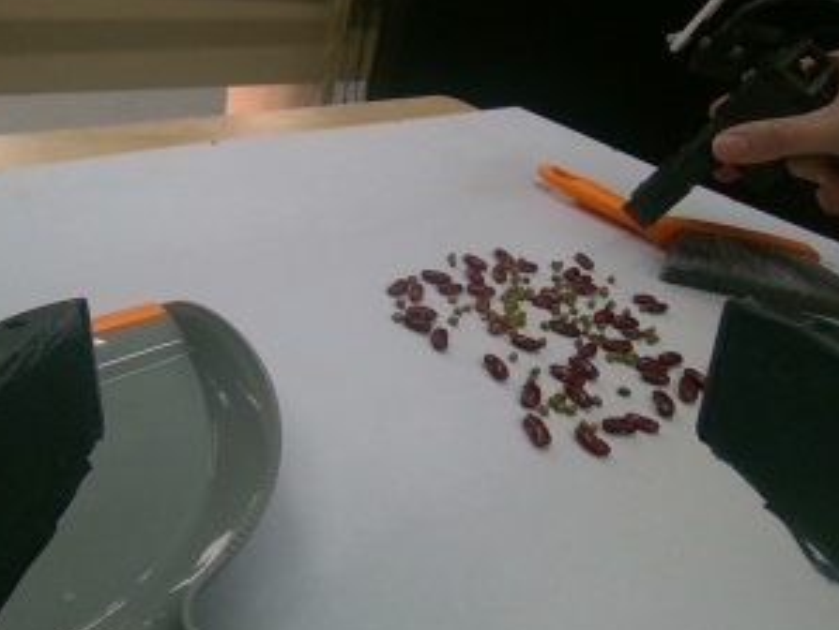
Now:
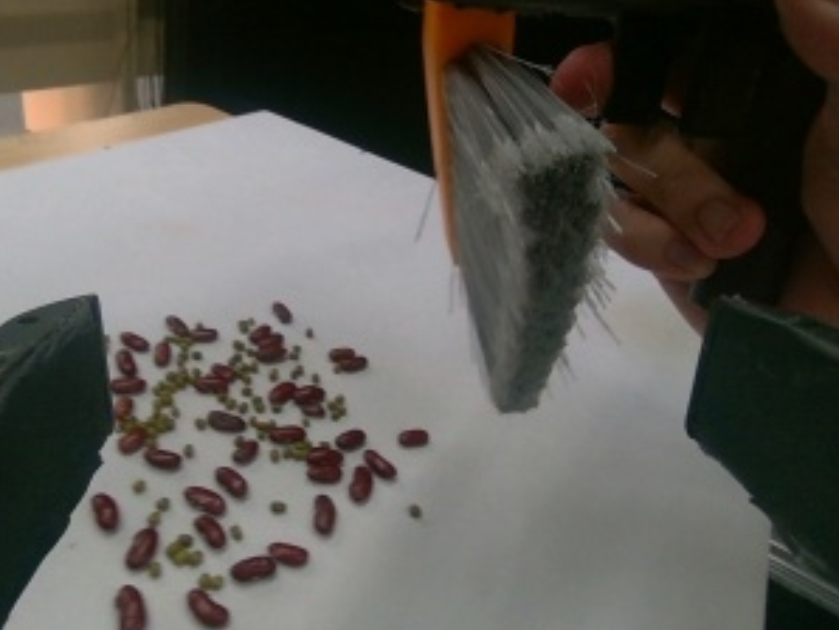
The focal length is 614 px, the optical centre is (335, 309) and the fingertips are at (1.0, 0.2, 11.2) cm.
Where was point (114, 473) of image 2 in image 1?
[490, 345]
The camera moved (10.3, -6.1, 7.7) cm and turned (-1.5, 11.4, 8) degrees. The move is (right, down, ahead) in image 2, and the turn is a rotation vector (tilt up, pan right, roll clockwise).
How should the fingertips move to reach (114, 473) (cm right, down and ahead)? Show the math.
Same point in image 1: (490, 345)
Lens distortion: small
Without the rotation = (490, 345) rotated by (1.5, -11.4, -8) degrees = (367, 315)
Parallax in x = 367 − 114 = 253 px
Pixels from centre = 367 − 335 = 32 px
Depth = (focal length × move right − pixels from centre × move ahead) ÷ parallax = (614 × 10.3 − 32 × 7.7) ÷ 253 = (6324.2 − 246.4) ÷ 253 = 6077.8 ÷ 253 = 24.0 cm
Right of the camera = (x − centre x) × depth ÷ focal length = (114 − 335) × 24.0 ÷ 614 = -8.6 cm
Down from the camera = (y − centre y) × depth ÷ focal length = (473 − 309) × 24.0 ÷ 614 = 6.4 cm
From the fingertips = (right, down, depth) − fingertips = (-8.6, 6.4, 24.0) − (1.0, 0.2, 11.2) = (-9.6, 6.2, 12.8) cm
Would the fingertips close on that exact spot? no
